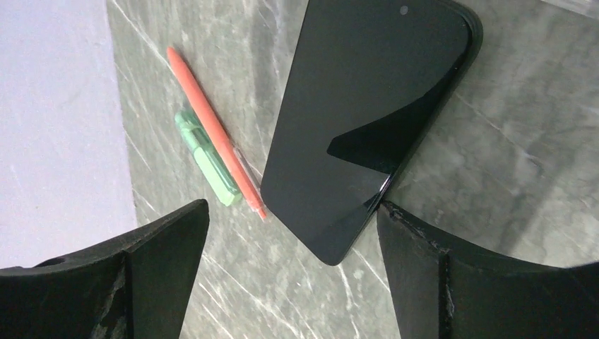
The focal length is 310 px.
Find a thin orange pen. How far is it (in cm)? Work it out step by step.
Location: (217, 134)
Edge pixels: (168, 47), (264, 217)
Span in the image = √((264 − 168)² + (217 − 47)²) = 195 px
Physical span ≈ 14.6 cm
Distance from the camera = focal length × physical span / span in the image = 310 × 14.6 / 195 = 23.2 cm
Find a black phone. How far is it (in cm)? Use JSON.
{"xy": [388, 51], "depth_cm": 11.9}
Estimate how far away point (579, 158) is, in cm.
9.6
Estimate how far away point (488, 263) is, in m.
0.070
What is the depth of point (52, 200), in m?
0.353
